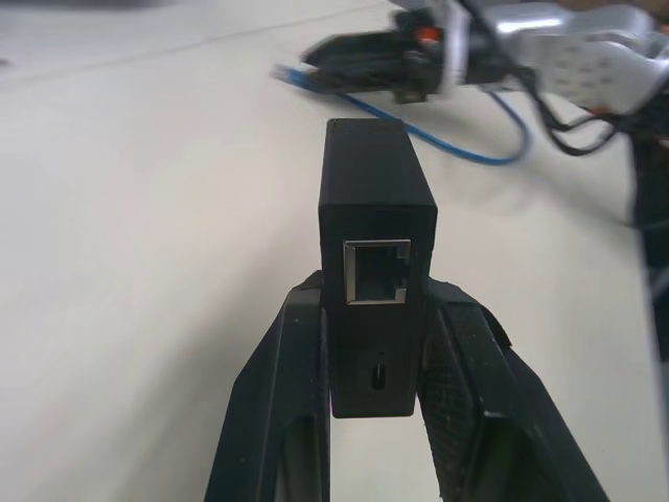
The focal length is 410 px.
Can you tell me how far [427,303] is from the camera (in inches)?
3.22

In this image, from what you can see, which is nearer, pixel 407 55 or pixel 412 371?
pixel 412 371

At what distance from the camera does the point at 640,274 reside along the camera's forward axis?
1.080ft

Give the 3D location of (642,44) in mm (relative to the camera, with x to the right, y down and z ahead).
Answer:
(207, -140, 273)

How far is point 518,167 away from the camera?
37.1cm

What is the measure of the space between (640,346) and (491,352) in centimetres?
27.6

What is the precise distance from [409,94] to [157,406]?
0.271 meters

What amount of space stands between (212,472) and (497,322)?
2.04 inches

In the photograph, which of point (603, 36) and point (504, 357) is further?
point (603, 36)

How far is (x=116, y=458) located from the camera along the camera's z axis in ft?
0.462

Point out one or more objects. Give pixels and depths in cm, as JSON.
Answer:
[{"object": "box", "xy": [376, 271], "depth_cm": 7.4}]

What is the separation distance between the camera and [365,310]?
7.7cm

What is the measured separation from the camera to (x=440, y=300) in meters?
0.079

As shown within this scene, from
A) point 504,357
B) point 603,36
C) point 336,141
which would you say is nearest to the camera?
point 504,357

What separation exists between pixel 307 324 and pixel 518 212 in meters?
0.299

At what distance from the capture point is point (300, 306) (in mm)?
79

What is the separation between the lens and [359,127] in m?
0.105

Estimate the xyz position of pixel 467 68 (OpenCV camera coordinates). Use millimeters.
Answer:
(99, -137, 304)
